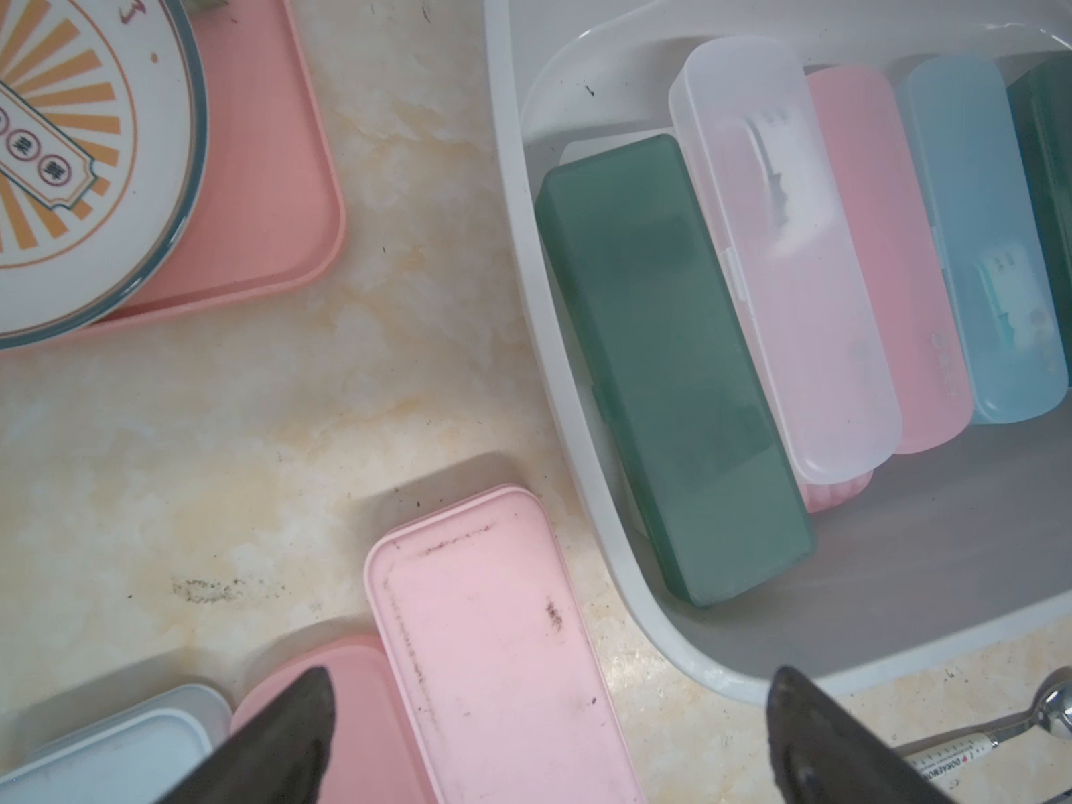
### Tapping the light pink case @ (x=854, y=98) on its left edge sends it which way, toward the centre or away from the centre of the image?
away from the centre

### Which way does the pink tray @ (x=260, y=241) travel if it's shoved outward, away from the photo's middle, left or right?
left

